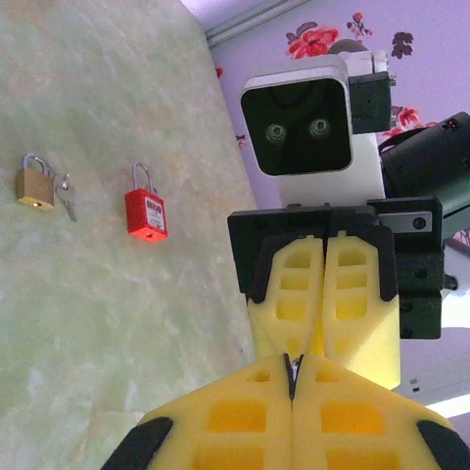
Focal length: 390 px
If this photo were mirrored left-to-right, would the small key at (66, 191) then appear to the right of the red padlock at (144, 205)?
Yes.
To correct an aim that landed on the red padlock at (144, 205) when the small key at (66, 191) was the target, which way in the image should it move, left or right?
Left.
